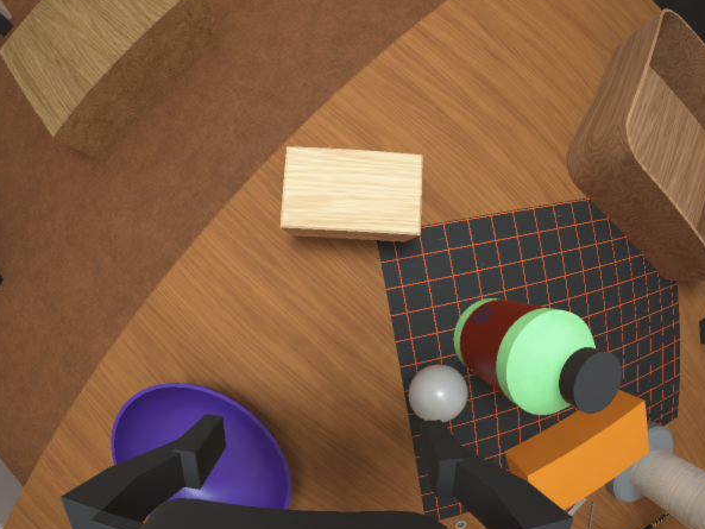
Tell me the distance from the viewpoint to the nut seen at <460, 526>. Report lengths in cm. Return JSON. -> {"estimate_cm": 27.5}
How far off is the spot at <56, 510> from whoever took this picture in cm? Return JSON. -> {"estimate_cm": 26.0}
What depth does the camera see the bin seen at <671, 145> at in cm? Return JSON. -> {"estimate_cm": 28.7}
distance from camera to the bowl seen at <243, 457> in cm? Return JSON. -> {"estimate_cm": 26.7}
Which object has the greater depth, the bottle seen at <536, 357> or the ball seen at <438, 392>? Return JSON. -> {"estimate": "ball"}
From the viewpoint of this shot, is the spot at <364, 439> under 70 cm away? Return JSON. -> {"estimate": true}
